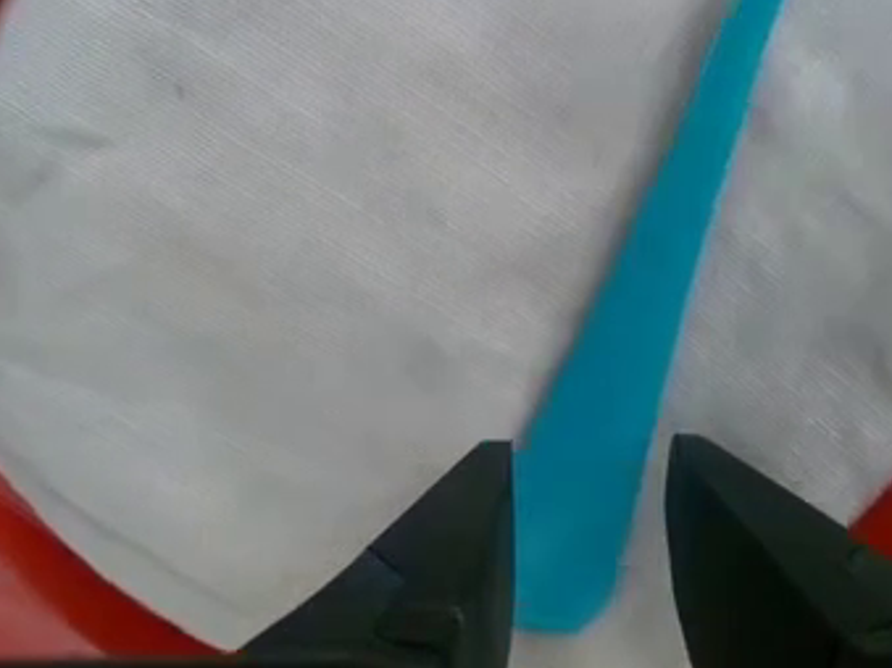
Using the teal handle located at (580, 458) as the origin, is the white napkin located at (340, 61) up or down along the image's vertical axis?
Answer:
Up.
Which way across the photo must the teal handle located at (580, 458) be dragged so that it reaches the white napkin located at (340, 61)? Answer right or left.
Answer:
Left.
